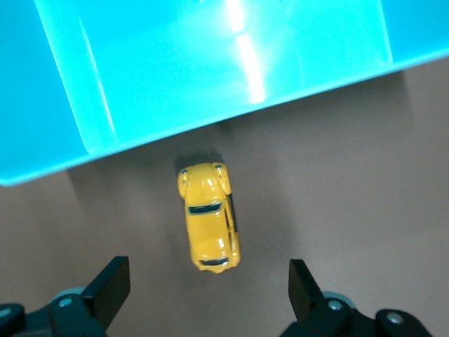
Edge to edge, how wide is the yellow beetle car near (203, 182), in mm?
45 mm
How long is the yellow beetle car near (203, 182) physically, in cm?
10.3 cm
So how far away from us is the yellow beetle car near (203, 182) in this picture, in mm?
247 mm
